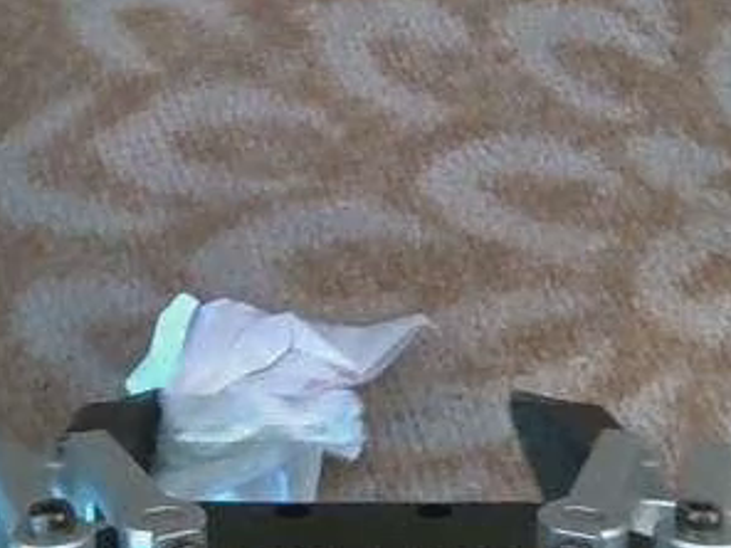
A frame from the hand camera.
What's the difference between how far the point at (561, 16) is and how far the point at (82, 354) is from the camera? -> 1.7 inches
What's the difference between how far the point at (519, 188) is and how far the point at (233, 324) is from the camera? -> 1.5 inches
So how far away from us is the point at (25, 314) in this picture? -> 9.4 inches
